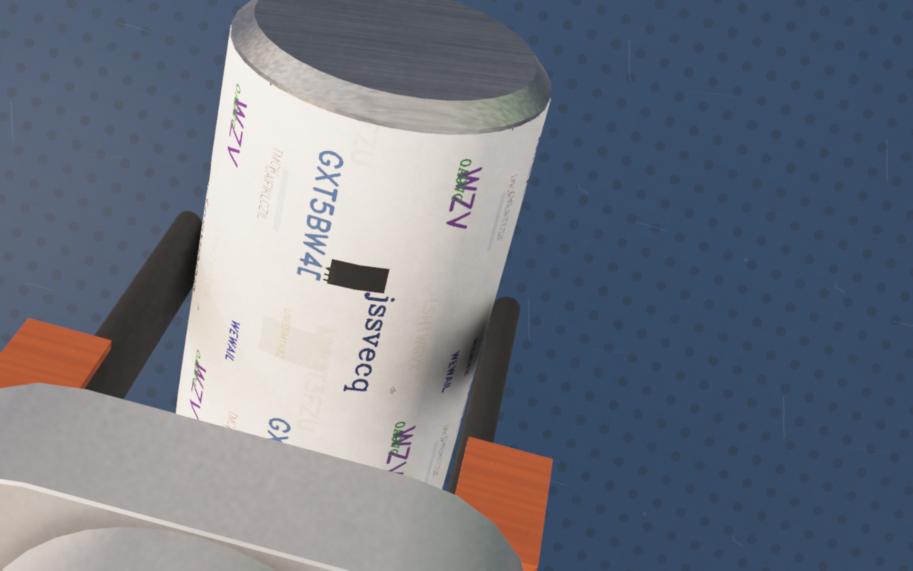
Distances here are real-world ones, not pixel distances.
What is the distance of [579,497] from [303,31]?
0.991m

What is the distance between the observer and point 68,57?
3.932 ft

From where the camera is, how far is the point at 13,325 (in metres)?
1.214

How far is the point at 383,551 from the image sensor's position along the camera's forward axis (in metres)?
0.200

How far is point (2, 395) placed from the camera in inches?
8.49

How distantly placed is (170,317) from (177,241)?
0.017 m

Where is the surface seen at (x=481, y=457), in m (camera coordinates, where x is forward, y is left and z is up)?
(0.251, -0.004, -0.031)

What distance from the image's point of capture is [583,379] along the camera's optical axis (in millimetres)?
1217

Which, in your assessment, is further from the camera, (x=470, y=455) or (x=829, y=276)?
(x=829, y=276)

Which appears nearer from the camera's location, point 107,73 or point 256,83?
point 256,83

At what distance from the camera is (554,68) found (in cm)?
119.8

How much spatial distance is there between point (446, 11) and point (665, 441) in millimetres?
961

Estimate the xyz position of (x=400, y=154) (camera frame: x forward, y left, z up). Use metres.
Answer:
(0.258, 0.010, 0.024)

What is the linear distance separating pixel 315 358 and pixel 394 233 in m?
0.034

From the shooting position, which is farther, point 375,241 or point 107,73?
point 107,73

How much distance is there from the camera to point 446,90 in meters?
0.262

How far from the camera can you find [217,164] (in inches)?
11.11
